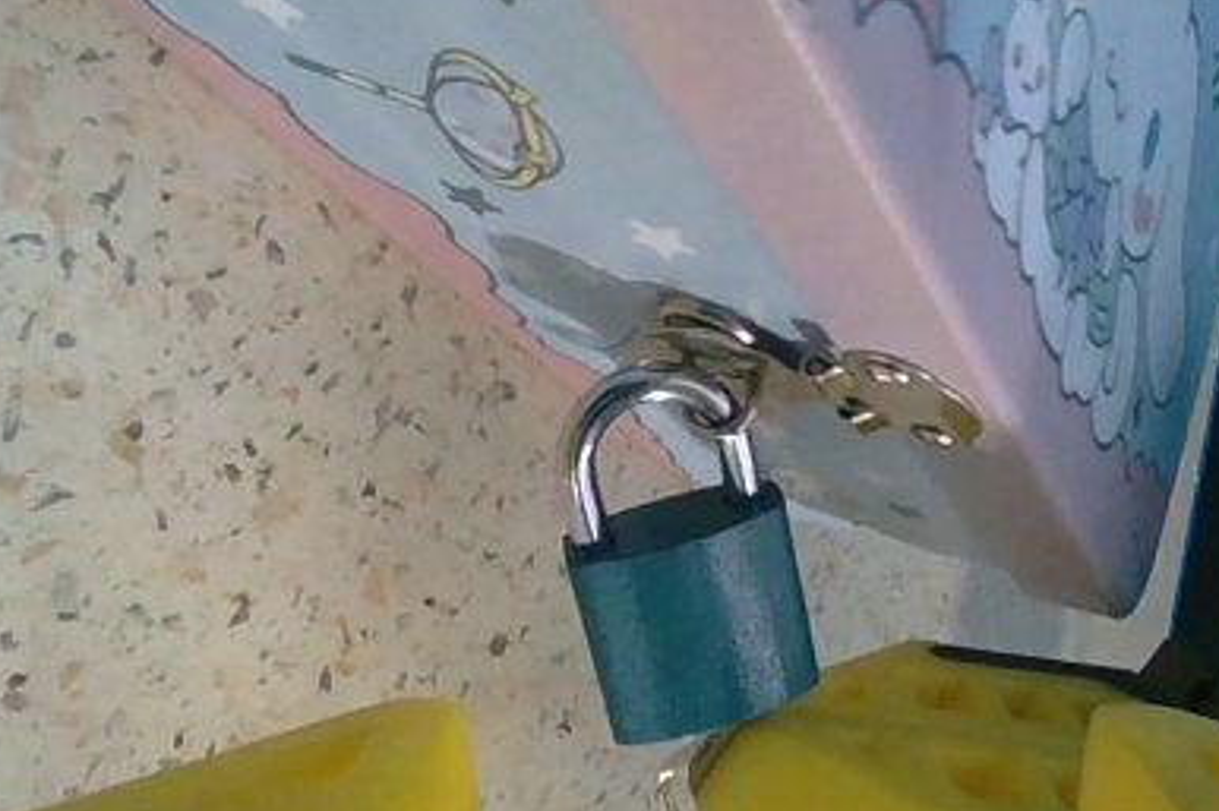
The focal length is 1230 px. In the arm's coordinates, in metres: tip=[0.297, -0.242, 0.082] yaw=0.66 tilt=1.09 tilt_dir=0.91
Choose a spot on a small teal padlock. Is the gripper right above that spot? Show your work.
Small teal padlock: pixel (683, 582)
Spot straight below the gripper: (174, 562)
Error right in the picture ≈ 0.030 m
Error up in the picture ≈ -0.004 m
Picture right, in the arm's axes = (cos(yaw), sin(yaw)) = (cos(0.66), sin(0.66)) = (0.790, 0.613)
Picture up, in the arm's axes = (-sin(yaw), cos(yaw)) = (-0.613, 0.790)
Move = error right * picture right + error up * picture up = 0.030 * (0.790, 0.613) + (-0.004) * (-0.613, 0.790) = (0.026, 0.015) m
New position = tip + move = (0.297, -0.242) + (0.026, 0.015) = (0.323, -0.227) m
Length of the move = sqrt(0.026^2 + 0.015^2) = 0.030 m
Lined up (within 0.02 m)? 0.030 >= 0.02, so no
